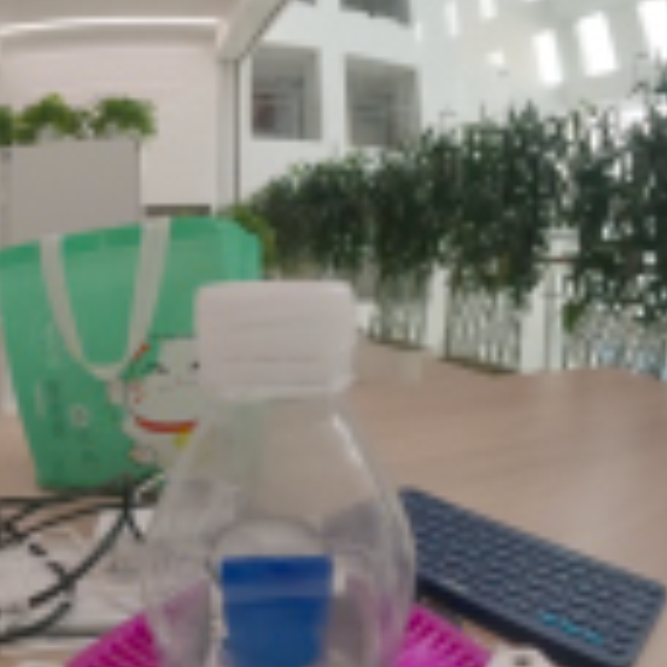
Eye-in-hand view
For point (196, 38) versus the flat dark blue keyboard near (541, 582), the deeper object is point (196, 38).
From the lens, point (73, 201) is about 8.1 ft away.
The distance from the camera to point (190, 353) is 1.5 ft.
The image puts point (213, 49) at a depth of 24.8 ft.
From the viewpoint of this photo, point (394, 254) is 11.8 ft away.
